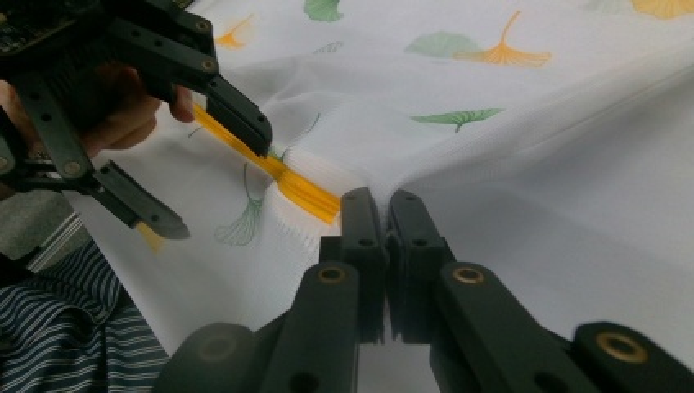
From where the picture was taken, the spot at (408, 41) is about 25.3 centimetres away.
The estimated distance from the spot at (457, 54) to the spot at (45, 316) is 37.6 centimetres.
The camera is separated from the spot at (193, 321) by 19.9 centimetres.
Compared with the spot at (650, 177), the spot at (457, 54) is farther from the lens by 7.5 centimetres.
From where the picture was taken, the spot at (197, 36) is about 17.5 centimetres away.
The camera is separated from the spot at (666, 336) by 11.6 centimetres.
Relative to the camera, the spot at (45, 316) sits at a depth of 28.8 centimetres.
From the spot at (197, 36) to the spot at (666, 336) it is 22.6 centimetres.
